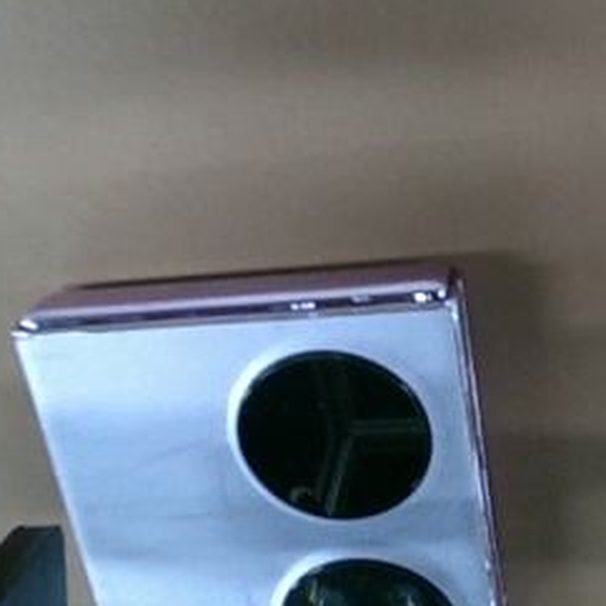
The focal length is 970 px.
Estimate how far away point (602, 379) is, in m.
0.16
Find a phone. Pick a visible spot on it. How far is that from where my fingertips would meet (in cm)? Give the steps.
Where the fingertips would meet: at (355, 553), depth ≈ 16.4 cm
Phone: at (266, 449), depth ≈ 15.2 cm
Forward = object depth - fingertip depth = 15.2 - 16.4 = -1.2 cm
Right of the fingertips ≈ -1.3 cm
Down from the fingertips ≈ -2.1 cm
Distance = √(forward² + right² + down²) = √((-1.2)² + (-1.3)² + (-2.1)²) = 2.7 cm
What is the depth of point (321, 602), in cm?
16.1
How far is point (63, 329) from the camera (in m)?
0.15
